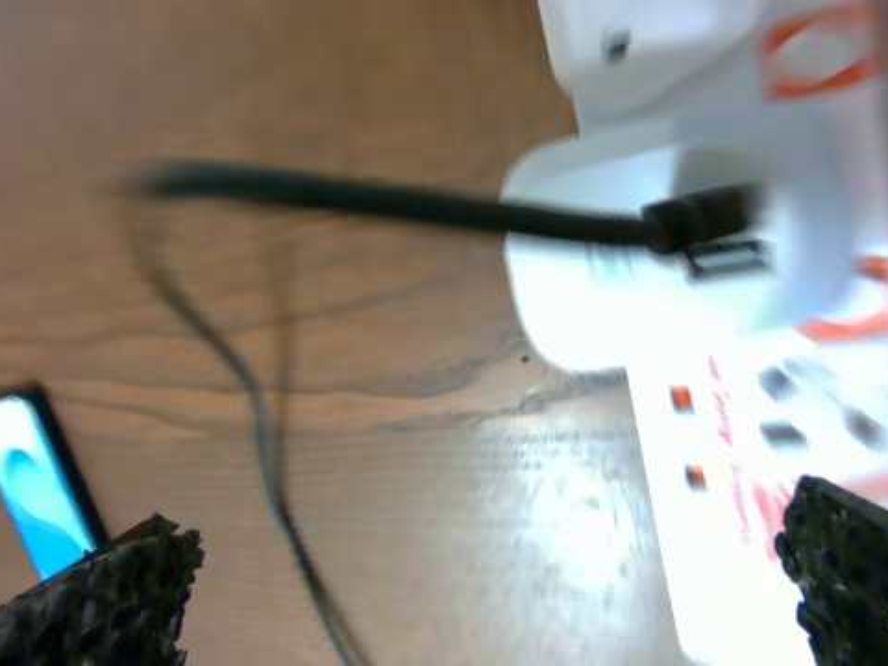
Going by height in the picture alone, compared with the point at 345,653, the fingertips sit higher.
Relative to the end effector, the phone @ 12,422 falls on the left.
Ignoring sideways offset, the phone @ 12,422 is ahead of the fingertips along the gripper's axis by 20.5 centimetres.
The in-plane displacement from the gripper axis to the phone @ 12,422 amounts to 25.1 centimetres to the left and 11.3 centimetres down.
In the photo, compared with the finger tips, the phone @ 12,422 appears higher.
